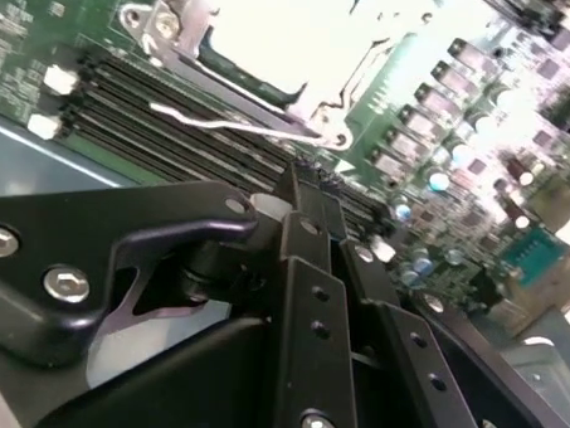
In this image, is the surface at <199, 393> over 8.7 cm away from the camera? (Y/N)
N
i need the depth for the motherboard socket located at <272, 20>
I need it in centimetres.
About 17.9 cm from the camera.
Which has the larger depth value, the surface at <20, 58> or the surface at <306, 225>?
The surface at <20, 58> is further away.
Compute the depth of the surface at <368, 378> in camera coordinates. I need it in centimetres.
Estimated at 8.7 cm.
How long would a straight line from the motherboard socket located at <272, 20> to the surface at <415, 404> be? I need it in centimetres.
They're about 14.4 cm apart.
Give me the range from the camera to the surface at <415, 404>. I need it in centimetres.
It's roughly 7.6 cm from the lens.
